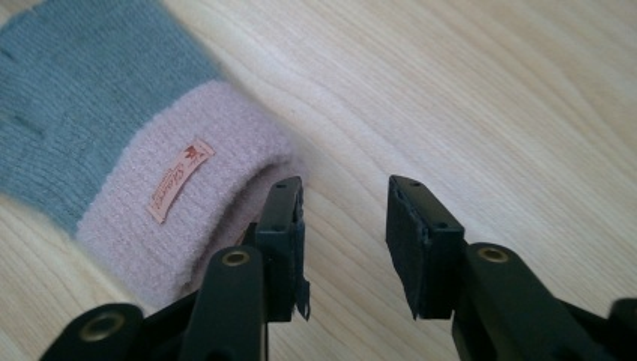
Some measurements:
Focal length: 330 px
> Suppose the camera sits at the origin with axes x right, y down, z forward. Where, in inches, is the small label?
(-1.7, -0.4, 4.5)
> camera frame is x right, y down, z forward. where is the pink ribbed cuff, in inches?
(-2.2, 1.0, 4.3)
